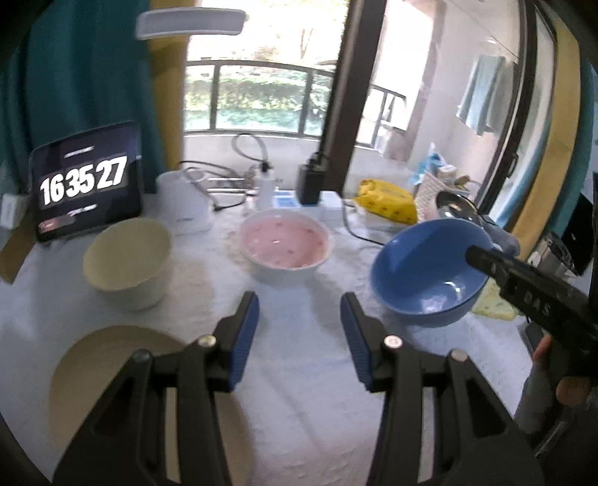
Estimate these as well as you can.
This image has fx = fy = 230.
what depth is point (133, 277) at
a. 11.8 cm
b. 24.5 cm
b
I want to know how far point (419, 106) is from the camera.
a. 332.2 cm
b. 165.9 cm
b
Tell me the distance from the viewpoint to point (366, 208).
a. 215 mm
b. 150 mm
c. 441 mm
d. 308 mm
c
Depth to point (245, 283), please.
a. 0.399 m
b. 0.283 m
b
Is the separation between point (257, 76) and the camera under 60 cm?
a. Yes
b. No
b
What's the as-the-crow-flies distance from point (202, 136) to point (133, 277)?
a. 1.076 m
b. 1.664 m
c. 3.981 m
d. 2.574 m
b
